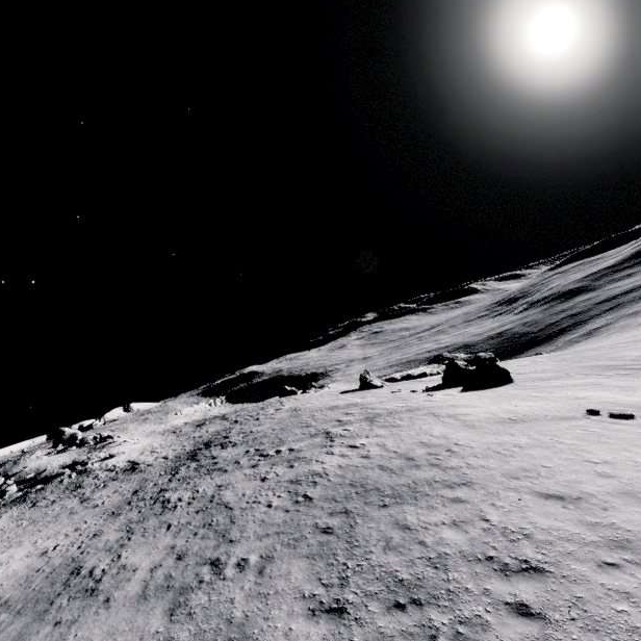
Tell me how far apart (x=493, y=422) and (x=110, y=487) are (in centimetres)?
3073

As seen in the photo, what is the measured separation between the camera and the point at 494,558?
7.28 meters

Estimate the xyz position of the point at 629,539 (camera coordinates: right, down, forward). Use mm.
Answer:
(6381, 4573, 6857)

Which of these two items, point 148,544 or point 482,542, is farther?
point 148,544

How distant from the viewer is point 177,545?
1270cm

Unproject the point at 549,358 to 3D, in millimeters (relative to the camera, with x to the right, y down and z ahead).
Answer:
(30918, 5399, 44993)

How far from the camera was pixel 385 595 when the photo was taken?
23.3ft

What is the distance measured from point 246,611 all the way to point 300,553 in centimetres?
210

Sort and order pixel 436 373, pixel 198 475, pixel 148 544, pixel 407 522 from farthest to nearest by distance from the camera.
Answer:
pixel 436 373, pixel 198 475, pixel 148 544, pixel 407 522

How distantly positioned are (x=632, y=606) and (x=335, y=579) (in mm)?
5688

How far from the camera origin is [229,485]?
17877mm

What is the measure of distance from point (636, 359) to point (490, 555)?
37.1 metres

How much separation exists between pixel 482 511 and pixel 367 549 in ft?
10.8

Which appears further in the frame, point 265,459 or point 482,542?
point 265,459

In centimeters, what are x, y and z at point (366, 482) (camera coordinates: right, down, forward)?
(181, 641, 1294)

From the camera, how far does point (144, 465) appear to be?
3344 cm

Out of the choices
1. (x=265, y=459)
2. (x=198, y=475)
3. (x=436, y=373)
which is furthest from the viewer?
(x=436, y=373)

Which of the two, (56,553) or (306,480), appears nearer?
(306,480)

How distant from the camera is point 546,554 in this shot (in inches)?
275

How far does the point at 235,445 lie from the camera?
27.4 m

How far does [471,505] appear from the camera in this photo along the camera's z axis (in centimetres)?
949

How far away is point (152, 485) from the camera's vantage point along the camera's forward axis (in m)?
24.2

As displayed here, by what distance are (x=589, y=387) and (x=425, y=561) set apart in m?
23.1
